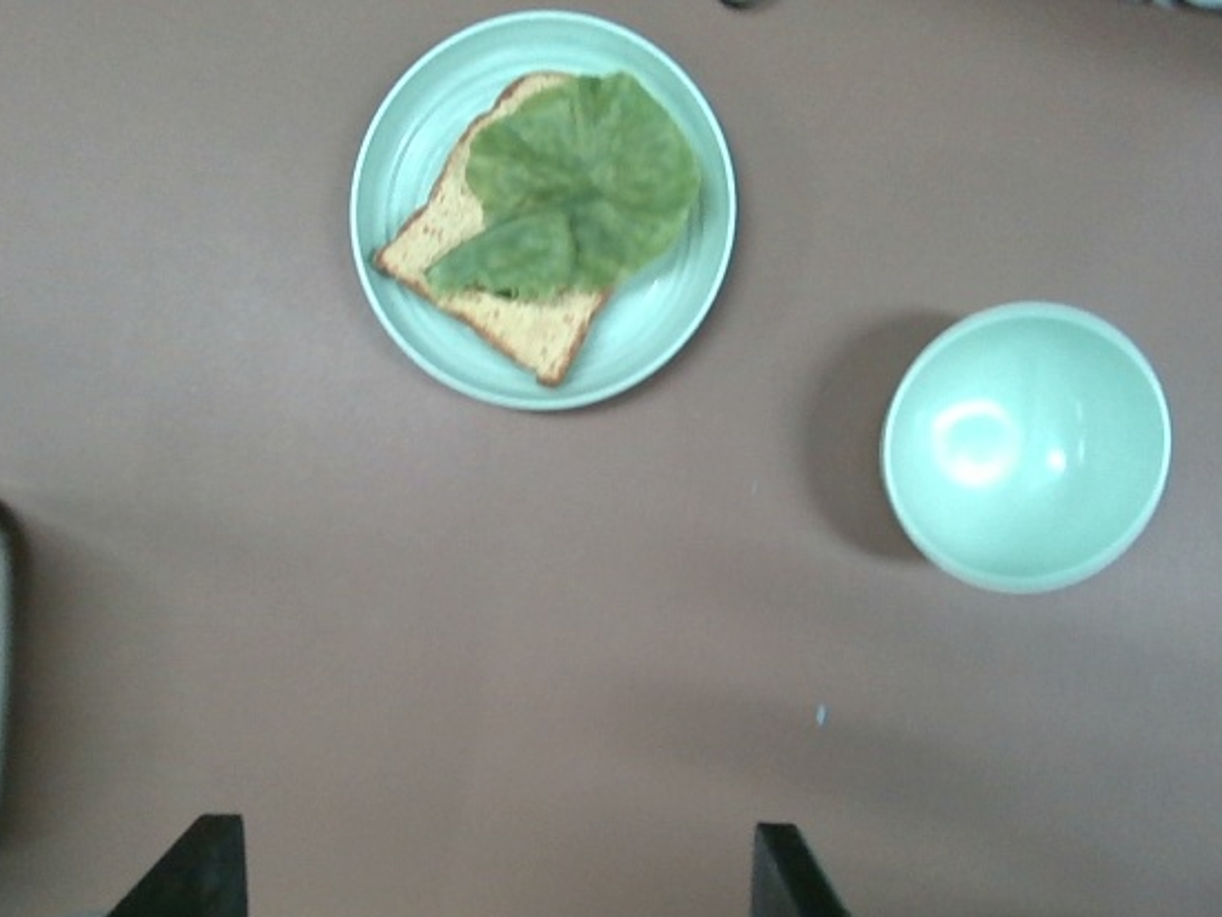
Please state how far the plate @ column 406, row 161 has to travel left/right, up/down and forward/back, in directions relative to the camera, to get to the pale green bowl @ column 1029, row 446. right: 327 millimeters, then down: 152 millimeters, then back: 8 millimeters
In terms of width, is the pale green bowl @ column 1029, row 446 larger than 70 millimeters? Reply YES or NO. YES
